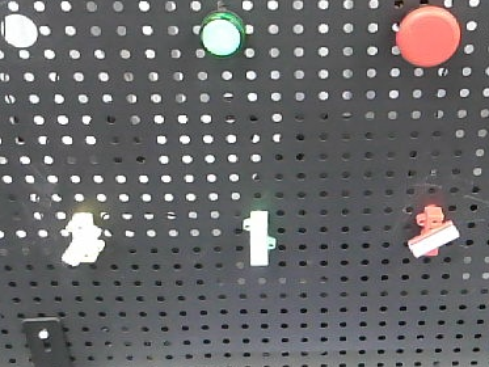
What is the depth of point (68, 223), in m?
0.473
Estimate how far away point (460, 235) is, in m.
0.484
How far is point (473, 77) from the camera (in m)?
0.427
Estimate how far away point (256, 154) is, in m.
0.449
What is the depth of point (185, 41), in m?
0.408
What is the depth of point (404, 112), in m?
0.436
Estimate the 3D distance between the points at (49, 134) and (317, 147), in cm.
18.3
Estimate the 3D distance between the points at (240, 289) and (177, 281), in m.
0.049
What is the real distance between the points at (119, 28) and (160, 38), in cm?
2.6
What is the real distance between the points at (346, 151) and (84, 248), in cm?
20.1
